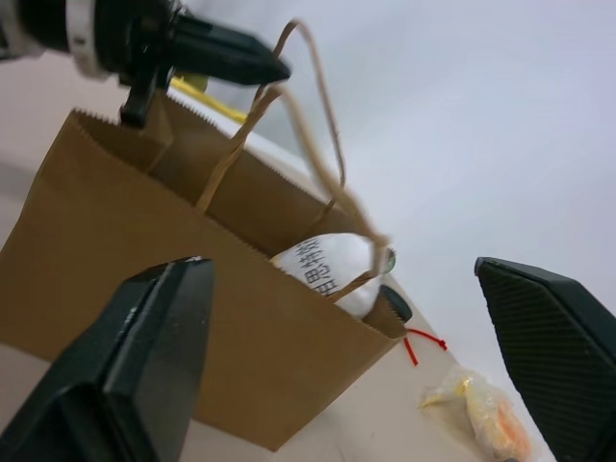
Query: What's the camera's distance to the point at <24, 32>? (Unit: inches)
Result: 7.5 in.
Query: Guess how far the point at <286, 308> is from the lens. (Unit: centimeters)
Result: 19.5 cm.
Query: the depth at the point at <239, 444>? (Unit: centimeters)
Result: 24.7 cm.
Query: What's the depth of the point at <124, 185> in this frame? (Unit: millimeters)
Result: 156 mm.
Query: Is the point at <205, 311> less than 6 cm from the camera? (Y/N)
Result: N.
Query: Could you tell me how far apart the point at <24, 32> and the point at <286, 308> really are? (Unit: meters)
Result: 0.195 m.
